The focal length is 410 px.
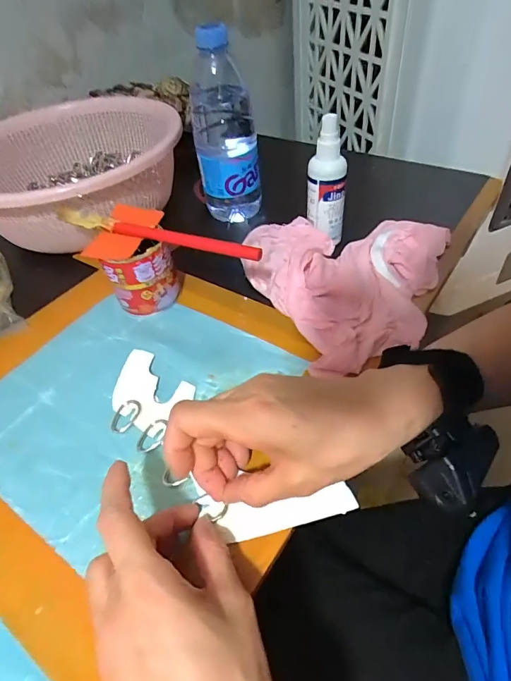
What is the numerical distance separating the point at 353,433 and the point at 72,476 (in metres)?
0.21

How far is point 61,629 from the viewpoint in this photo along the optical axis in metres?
0.24

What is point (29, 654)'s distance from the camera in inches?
9.03

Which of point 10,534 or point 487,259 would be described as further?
point 487,259

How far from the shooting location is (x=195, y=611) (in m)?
0.18

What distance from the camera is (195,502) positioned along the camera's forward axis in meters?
0.27

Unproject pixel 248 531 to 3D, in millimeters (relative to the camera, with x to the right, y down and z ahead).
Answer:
(-5, 122, 262)

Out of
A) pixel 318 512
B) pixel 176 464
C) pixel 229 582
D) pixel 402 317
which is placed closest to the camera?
pixel 229 582

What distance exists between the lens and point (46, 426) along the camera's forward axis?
335 mm

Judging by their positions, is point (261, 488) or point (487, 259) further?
point (487, 259)

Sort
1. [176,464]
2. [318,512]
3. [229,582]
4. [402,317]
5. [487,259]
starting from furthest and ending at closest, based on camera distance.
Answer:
[487,259]
[402,317]
[318,512]
[176,464]
[229,582]

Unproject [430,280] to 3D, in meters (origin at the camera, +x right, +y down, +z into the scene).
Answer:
(0.172, -0.059, 0.402)

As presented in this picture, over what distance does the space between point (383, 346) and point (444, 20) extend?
22.70 inches

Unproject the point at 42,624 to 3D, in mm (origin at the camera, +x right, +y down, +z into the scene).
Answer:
(-124, 166, 239)

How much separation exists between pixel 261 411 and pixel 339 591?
0.870 ft

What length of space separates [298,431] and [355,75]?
0.79 meters

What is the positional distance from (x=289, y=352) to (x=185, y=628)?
0.23 meters

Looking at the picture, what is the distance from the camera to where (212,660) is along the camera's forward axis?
0.17 m

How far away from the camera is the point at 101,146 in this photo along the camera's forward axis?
2.043 ft

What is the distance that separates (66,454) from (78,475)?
23mm

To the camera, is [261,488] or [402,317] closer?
[261,488]

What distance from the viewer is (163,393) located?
1.123 feet

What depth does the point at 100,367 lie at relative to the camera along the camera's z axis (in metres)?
0.37
